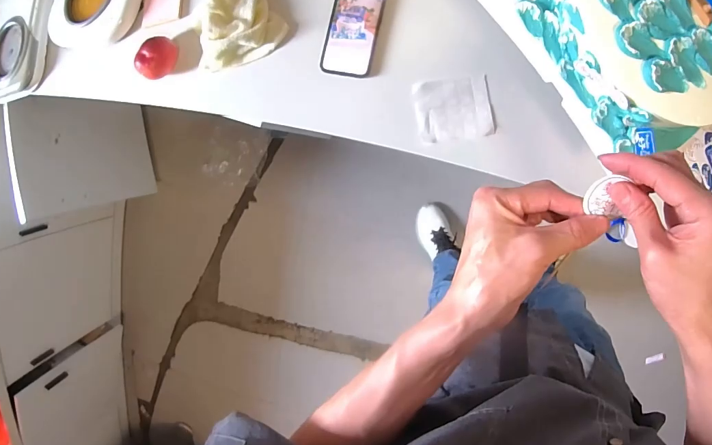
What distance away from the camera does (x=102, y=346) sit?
1.37 metres

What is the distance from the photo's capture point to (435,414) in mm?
360

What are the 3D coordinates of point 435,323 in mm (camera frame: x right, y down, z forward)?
(57, 73, 293)

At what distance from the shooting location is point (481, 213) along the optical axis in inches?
11.33

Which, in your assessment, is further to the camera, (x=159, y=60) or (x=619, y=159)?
(x=159, y=60)

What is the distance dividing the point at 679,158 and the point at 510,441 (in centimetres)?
24.2

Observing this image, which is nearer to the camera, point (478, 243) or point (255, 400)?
point (478, 243)

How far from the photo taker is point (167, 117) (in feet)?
4.36

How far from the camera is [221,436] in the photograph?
1.048 feet

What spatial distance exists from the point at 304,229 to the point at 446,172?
0.52 m

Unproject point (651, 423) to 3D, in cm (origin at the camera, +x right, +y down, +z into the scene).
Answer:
(38.8, 25.6, 40.5)

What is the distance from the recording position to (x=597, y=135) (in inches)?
16.66

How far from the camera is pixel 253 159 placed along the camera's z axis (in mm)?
1402

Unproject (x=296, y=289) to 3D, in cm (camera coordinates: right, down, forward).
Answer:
(-21.7, 24.0, 149.8)

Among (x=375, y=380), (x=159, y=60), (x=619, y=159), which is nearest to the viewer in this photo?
(x=619, y=159)

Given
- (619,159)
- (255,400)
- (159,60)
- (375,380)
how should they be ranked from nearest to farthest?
(619,159) < (375,380) < (159,60) < (255,400)

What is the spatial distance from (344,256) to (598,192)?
121.4 cm

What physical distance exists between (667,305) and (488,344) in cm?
26.0

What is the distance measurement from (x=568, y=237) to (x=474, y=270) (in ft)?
0.23

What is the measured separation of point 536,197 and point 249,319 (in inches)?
55.18

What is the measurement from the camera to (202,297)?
5.090 ft

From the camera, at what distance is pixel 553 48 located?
411mm

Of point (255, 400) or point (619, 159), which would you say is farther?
point (255, 400)
